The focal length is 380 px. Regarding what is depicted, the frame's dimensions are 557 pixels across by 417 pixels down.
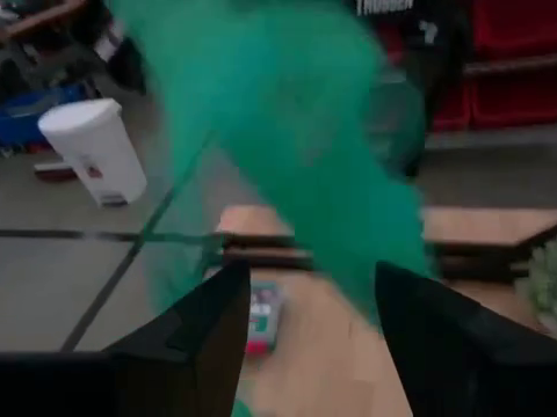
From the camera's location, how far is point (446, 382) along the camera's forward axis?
0.069 m

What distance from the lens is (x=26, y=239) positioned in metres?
2.333

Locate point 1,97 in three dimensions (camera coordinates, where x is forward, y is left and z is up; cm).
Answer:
(307.8, 228.5, 91.6)

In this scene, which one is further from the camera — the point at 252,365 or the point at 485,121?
the point at 485,121

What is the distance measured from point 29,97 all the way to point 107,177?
1.236 m

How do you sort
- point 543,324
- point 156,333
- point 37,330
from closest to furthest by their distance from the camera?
point 156,333 < point 543,324 < point 37,330

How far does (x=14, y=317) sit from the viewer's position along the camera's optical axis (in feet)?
6.025

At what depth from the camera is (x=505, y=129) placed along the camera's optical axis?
5.887ft

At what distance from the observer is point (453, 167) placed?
2086 mm

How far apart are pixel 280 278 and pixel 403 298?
636mm

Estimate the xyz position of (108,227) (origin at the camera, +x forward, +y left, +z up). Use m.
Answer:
(2.273, 1.032, -0.116)

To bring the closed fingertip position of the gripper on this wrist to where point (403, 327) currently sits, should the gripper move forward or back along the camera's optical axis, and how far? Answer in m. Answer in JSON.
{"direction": "back", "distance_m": 0.023}

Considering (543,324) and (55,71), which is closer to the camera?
(543,324)

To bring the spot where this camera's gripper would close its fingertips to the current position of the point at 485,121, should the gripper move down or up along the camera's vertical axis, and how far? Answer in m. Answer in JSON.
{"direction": "up", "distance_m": 0.430}

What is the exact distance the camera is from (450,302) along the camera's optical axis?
7.5 cm

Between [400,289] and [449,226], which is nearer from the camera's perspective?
[400,289]

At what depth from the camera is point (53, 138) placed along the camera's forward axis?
212.1cm

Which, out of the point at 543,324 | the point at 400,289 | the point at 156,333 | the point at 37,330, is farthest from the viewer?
the point at 37,330

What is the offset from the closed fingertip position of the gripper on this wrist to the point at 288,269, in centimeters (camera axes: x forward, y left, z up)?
(61.4, -0.9, -9.7)

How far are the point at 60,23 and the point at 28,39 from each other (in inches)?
11.55

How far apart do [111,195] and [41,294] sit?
2.388ft

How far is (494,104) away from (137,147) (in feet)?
8.202

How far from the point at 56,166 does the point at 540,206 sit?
3057 millimetres

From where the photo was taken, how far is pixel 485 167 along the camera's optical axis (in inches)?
80.30

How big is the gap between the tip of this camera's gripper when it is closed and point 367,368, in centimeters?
50.4

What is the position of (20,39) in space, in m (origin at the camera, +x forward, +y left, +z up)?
(2.932, 2.029, 1.327)

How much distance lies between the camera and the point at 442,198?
6.274 feet
